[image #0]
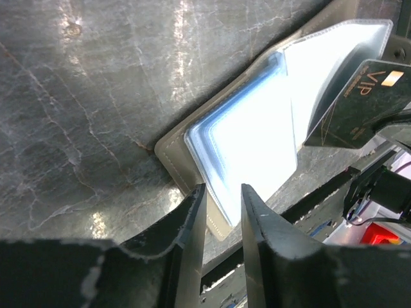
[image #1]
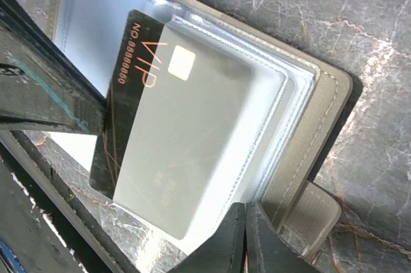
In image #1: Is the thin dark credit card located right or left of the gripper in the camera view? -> left
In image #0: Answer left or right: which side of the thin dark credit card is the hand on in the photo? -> left
